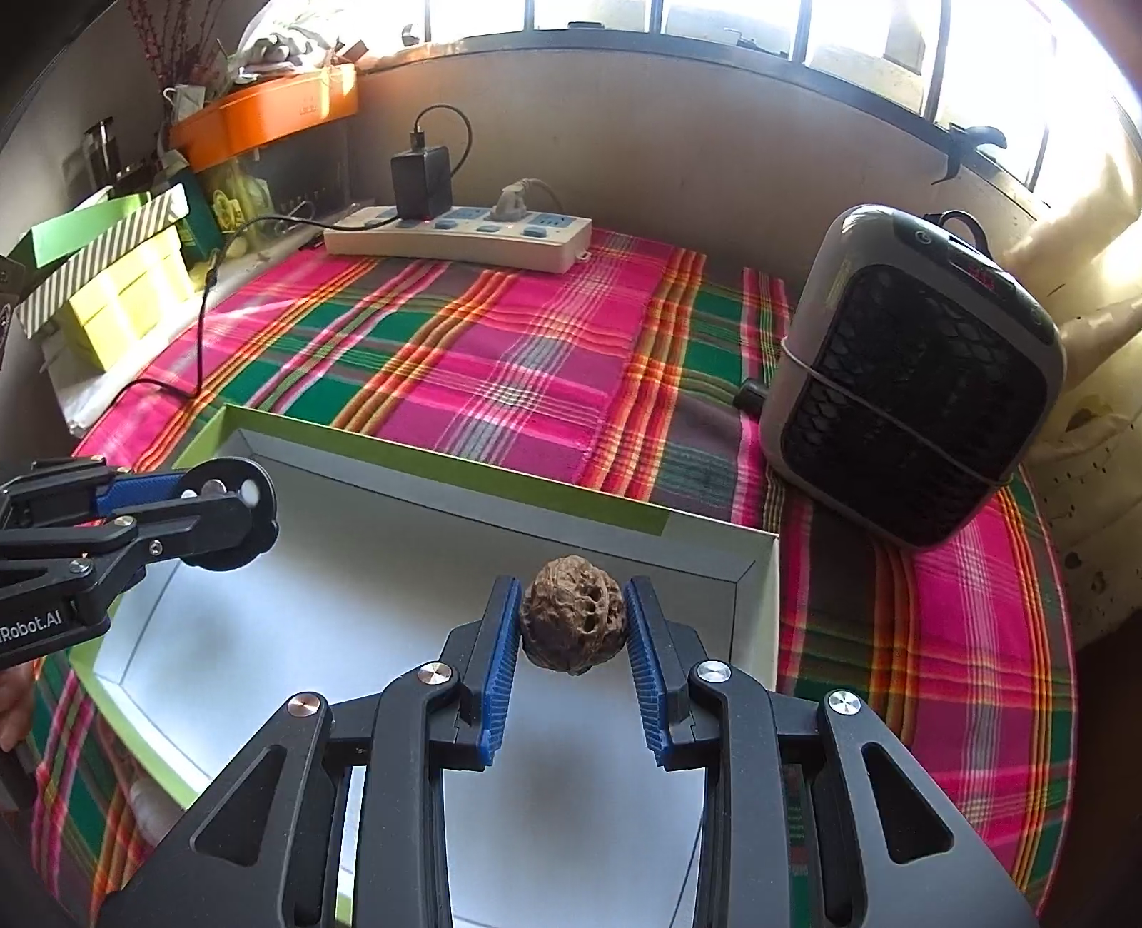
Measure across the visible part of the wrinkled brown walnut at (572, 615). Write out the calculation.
True size ≈ 3.0 cm
Opposite edges: (566, 556), (578, 674)
Size in the image = √((578 - 566)² + (674 - 556)²) = 119 px
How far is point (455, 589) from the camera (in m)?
0.151
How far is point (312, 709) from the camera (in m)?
0.061
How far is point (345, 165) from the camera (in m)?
0.422
